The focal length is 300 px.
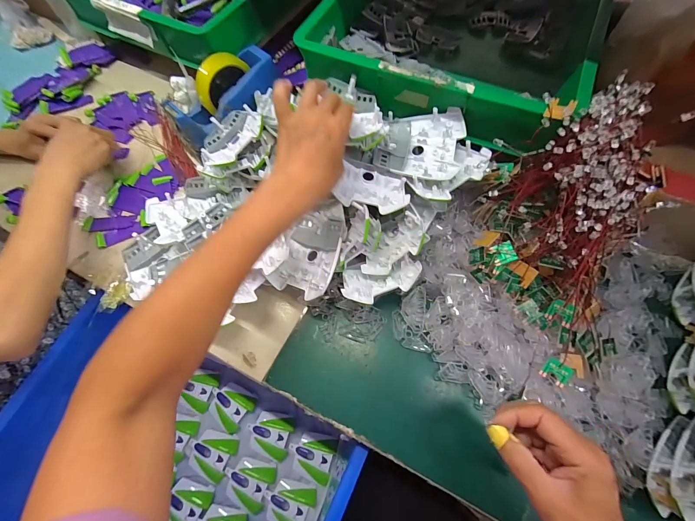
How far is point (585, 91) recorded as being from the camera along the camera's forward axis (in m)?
0.343

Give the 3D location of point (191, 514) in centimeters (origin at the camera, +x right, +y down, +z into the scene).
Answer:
(-32.7, 53.4, 63.2)

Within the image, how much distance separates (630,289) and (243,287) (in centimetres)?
51.4

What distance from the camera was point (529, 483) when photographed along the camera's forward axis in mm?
232

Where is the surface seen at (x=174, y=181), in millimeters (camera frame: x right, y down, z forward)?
(-292, -133, 507)

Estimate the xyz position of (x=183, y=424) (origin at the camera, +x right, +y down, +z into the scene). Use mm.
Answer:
(-379, 379, 695)

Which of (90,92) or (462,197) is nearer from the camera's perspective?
(462,197)

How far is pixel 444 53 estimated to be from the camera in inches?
19.64

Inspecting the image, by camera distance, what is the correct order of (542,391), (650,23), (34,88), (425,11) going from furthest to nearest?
(34,88) > (425,11) > (650,23) > (542,391)

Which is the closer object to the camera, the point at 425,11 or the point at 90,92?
the point at 425,11

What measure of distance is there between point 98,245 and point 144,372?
34.8cm

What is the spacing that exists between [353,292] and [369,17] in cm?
46.9

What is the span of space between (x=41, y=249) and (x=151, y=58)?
0.493 meters

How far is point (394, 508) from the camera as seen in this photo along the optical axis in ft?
1.663

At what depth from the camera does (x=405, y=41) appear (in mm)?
476

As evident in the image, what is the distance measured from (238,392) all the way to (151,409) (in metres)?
0.555

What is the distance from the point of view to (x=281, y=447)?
0.674 m

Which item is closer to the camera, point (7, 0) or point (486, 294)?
point (486, 294)

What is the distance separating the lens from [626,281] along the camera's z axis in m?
0.412

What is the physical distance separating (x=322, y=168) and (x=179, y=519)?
0.774m

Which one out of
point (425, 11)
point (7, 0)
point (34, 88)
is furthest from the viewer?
point (7, 0)

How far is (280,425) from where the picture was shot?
2.262ft

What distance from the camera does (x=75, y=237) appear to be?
468mm
